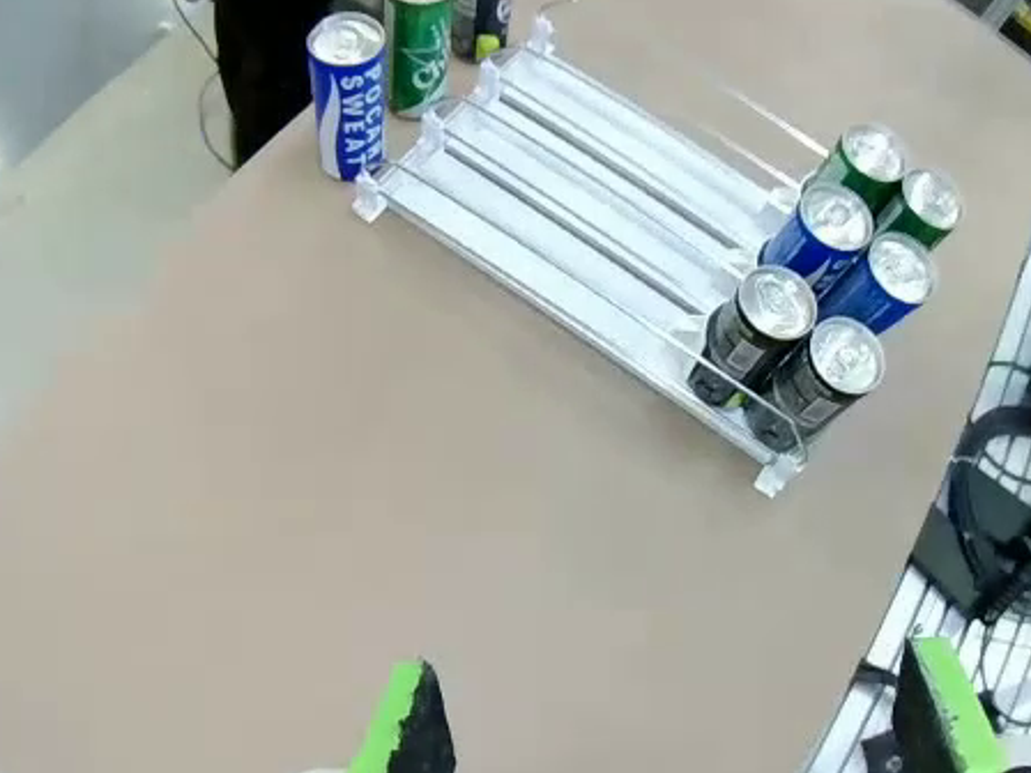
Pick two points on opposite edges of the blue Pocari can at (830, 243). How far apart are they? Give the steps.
Physical size ~ 4.9 cm
Edges: (791, 216), (853, 260)
Apparent size = sqrt((853 - 791)**2 + (260 - 216)**2) = 76 px
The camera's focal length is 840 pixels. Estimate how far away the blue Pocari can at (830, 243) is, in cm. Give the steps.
Distance = focal length * physical size / apparent size = 840 * 4.9 / 76 = 54.2 cm
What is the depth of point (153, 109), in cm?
161.1
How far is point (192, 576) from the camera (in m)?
0.489
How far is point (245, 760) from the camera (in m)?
0.459
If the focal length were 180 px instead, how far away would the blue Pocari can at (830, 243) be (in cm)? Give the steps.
Distance = focal length * physical size / apparent size = 180 * 4.9 / 76 = 11.6 cm
